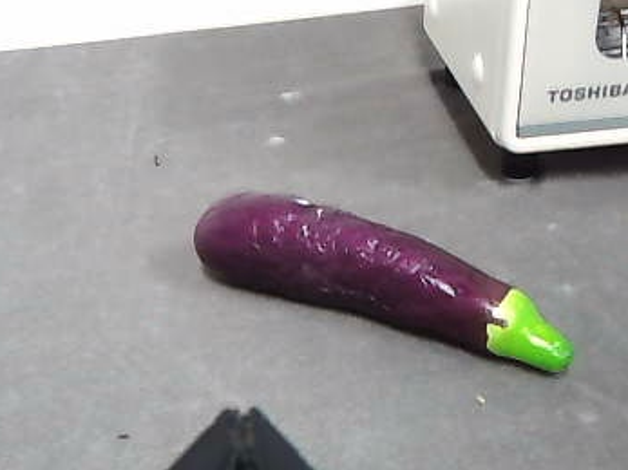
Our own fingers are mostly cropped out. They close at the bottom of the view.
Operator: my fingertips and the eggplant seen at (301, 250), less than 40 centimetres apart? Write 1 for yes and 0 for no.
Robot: 1
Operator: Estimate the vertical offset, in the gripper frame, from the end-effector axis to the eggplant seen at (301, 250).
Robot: down 4.3 centimetres
